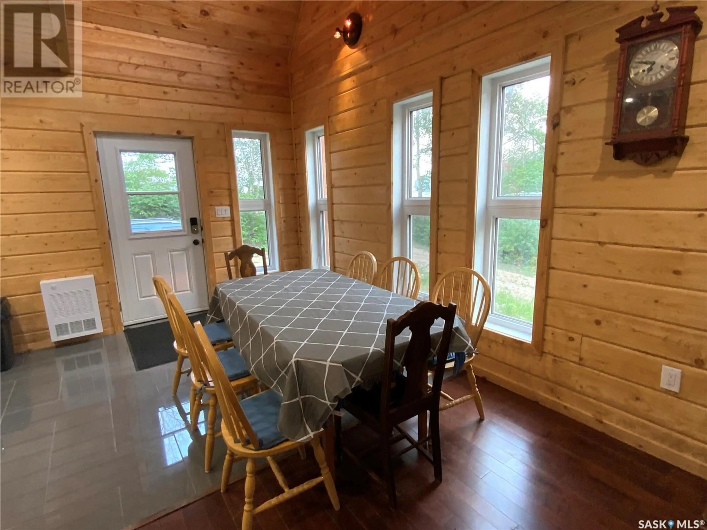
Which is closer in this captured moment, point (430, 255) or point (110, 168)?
point (430, 255)

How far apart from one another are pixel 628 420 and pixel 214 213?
3.82 metres

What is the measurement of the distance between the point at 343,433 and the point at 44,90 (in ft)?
12.1

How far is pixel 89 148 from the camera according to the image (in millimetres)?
3271

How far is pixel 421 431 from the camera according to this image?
180 centimetres

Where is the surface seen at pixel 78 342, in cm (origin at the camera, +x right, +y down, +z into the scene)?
(-255, 72, 336)

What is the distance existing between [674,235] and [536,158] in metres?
0.83

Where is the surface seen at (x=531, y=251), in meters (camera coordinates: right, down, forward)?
(1.09, -0.08, 2.21)

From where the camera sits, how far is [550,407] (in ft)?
6.92

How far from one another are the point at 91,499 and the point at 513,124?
2.93 meters

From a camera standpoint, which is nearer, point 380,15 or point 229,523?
point 229,523

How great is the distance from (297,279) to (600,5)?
2.16 metres

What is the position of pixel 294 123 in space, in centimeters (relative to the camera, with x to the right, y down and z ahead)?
(-70, -167, 428)

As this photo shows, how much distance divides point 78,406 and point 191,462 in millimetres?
1084

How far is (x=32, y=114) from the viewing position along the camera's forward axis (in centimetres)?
304

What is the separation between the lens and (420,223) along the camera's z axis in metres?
2.96

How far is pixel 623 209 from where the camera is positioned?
170 cm

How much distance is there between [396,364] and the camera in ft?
4.62

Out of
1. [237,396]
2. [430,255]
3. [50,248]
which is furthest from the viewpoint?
[50,248]

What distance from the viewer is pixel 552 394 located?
6.88 ft

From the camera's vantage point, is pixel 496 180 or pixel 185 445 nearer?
pixel 185 445

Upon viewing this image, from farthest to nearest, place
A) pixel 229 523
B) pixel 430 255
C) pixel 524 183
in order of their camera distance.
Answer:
pixel 430 255
pixel 524 183
pixel 229 523

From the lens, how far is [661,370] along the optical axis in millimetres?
1649
